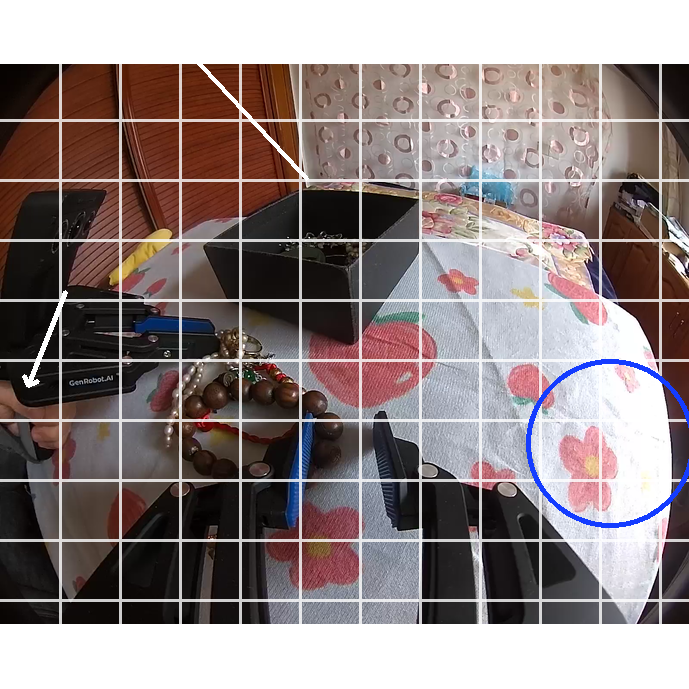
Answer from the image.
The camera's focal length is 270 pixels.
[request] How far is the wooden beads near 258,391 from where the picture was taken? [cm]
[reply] 13.3 cm
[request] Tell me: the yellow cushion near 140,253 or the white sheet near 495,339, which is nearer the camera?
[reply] the white sheet
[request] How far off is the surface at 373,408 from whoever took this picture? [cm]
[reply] 13.7 cm
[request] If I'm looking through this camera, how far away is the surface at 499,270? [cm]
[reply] 20.7 cm
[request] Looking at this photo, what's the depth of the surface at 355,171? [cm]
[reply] 176.7 cm
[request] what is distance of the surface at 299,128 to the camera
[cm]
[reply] 158.9 cm
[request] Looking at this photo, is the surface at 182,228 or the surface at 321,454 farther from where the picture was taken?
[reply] the surface at 182,228
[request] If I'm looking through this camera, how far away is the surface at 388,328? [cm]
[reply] 17.3 cm
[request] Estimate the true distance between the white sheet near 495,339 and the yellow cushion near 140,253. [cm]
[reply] 72.7 cm
